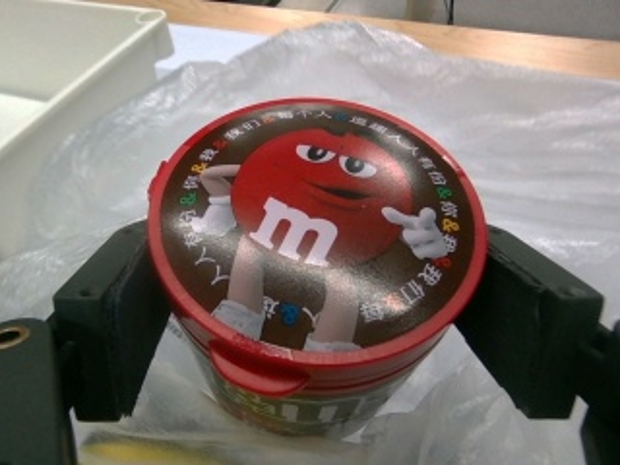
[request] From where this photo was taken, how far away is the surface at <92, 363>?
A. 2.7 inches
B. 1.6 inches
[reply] A
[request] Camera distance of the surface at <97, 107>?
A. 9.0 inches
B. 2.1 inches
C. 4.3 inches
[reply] A
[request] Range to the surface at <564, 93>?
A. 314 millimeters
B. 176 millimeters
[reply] A
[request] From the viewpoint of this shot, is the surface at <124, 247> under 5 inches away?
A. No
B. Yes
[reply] B
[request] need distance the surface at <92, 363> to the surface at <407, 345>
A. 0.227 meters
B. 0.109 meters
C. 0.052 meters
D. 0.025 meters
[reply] C
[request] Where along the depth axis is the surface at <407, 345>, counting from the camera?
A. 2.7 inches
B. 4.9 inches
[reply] A
